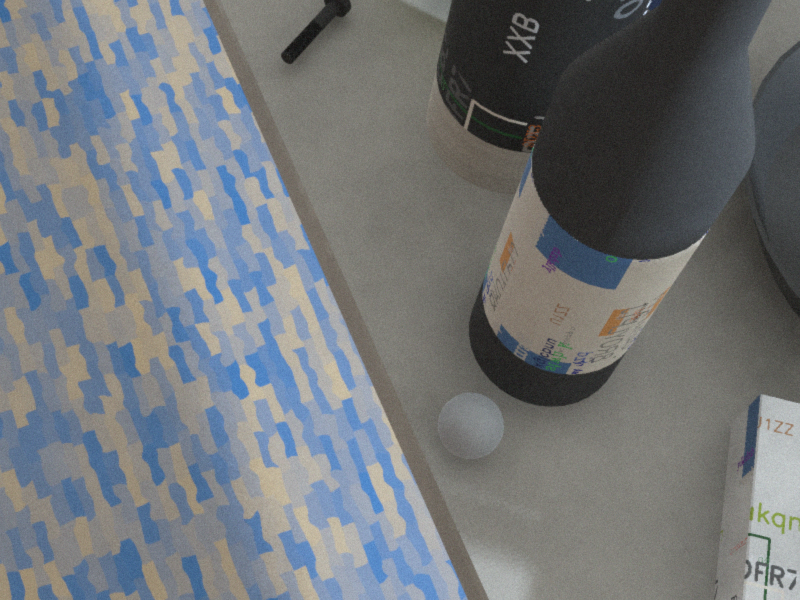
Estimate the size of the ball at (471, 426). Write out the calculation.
Real span ≈ 2.9 cm
Edge pixels: (471, 393), (471, 458)
Span in pixels = 458 − 393 = 65 px
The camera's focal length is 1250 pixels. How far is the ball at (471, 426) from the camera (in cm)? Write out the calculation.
Distance = focal length × real span ÷ span in pixels = 1250 × 2.9 ÷ 65 = 55.8 cm
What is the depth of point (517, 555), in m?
0.570
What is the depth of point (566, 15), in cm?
52.7
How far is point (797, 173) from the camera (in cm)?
67.8
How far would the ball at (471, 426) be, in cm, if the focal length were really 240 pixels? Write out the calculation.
Distance = focal length × real span ÷ span in pixels = 240 × 2.9 ÷ 65 = 10.7 cm
